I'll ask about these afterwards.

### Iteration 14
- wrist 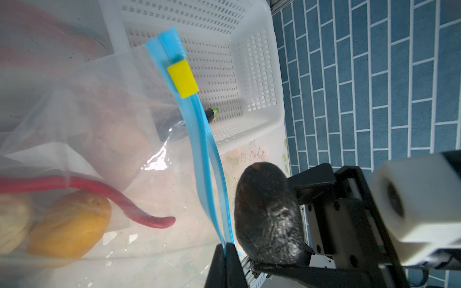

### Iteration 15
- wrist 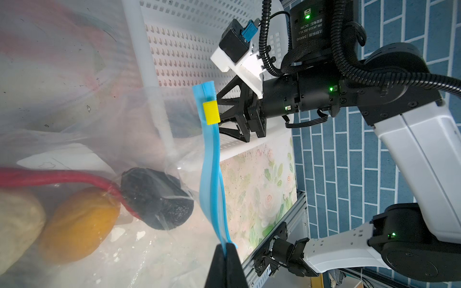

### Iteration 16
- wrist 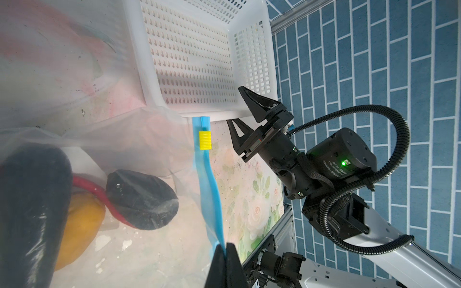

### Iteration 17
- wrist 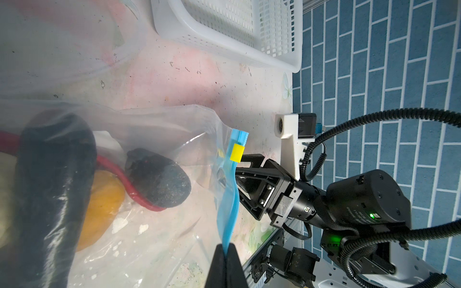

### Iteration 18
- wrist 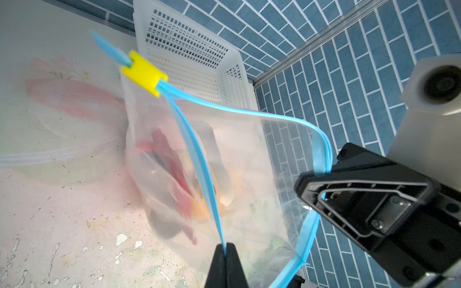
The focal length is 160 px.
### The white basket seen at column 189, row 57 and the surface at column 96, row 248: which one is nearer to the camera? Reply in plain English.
The surface at column 96, row 248, by the look of it.

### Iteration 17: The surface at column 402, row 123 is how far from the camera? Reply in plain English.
It's roughly 19.3 inches from the lens.

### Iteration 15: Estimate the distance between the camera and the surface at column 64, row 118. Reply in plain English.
Close to 8.1 inches.

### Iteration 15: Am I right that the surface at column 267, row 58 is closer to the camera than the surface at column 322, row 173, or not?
yes

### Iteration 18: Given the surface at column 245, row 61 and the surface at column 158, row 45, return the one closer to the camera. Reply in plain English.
Going with the surface at column 158, row 45.

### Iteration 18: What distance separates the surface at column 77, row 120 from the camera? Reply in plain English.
12.3 inches or so.

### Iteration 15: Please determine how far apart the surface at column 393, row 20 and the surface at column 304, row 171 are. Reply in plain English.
20.0 inches

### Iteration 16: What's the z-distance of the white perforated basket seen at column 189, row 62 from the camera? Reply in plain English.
That's 13.9 inches.

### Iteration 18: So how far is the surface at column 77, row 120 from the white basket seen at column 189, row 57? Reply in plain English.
Looks like 14.1 inches.

